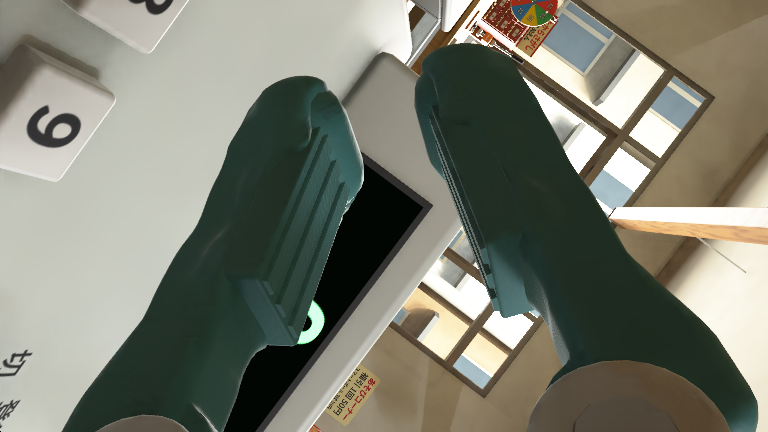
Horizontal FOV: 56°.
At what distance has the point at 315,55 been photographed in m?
0.211

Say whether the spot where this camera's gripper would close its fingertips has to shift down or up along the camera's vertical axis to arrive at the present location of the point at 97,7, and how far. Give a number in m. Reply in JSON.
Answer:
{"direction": "up", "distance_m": 0.020}

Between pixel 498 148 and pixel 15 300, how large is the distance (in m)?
0.129

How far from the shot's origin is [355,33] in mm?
228

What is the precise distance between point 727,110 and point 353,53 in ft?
20.666

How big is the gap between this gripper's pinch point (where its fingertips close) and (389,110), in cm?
15.5

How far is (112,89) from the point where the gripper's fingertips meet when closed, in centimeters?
6.7

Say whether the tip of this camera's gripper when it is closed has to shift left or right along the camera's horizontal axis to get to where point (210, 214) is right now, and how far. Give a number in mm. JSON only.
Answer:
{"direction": "left", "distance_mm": 26}

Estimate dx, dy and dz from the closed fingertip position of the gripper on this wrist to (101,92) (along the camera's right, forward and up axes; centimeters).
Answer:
(-5.6, 1.9, 0.7)

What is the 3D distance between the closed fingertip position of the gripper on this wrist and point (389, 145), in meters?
0.156

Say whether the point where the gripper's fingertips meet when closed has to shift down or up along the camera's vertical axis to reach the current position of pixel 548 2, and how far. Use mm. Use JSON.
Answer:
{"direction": "up", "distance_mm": 1355}

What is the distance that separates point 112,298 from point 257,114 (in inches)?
4.54

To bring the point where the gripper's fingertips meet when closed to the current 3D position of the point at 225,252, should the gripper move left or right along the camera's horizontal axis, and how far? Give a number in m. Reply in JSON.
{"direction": "left", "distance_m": 0.022}

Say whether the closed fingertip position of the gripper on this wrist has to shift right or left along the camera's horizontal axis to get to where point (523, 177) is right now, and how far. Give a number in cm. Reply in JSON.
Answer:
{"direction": "right", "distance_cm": 1.7}

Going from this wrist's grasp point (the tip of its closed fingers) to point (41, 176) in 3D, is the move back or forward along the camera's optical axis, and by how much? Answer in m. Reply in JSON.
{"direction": "forward", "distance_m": 0.020}

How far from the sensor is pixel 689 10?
19.175ft

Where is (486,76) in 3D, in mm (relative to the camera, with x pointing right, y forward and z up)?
(15, 104, 20)

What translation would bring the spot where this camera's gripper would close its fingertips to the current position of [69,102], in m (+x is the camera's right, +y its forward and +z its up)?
(-0.060, 0.013, 0.005)

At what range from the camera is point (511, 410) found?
5977 millimetres

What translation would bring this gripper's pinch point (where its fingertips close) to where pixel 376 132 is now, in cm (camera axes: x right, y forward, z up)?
(-0.4, 15.4, 1.5)
